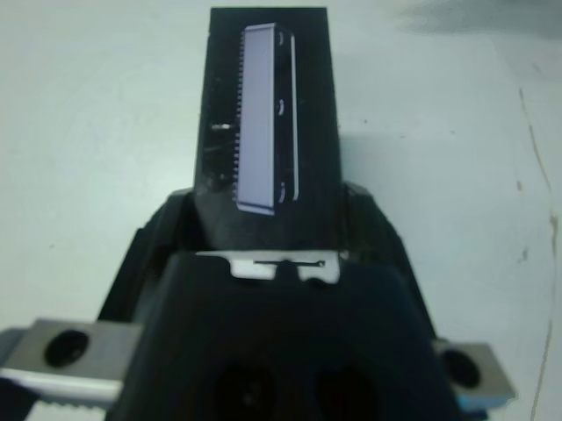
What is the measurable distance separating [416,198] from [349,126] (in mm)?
76

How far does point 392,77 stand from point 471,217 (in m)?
0.125

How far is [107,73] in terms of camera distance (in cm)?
24.8

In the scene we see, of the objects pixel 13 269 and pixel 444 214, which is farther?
pixel 13 269

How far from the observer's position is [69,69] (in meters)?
0.254

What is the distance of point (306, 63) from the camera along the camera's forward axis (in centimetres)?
11.1

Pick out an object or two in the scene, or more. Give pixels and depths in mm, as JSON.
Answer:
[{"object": "lid", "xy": [268, 113], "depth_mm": 106}]

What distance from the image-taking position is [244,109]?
0.351 ft

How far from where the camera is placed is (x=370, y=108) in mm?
210

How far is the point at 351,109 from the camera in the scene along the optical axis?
0.212m

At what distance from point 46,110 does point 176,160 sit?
0.491ft

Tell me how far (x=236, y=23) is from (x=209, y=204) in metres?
0.087

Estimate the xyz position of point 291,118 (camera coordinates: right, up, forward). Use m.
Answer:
(0.010, 0.038, 0.105)

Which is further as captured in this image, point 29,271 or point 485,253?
point 29,271

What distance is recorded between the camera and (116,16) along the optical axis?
259 millimetres

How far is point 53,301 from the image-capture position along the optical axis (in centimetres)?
21.6

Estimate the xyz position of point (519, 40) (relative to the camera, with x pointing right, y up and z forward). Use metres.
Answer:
(0.208, 0.142, 0.202)

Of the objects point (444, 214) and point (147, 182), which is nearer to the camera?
point (444, 214)
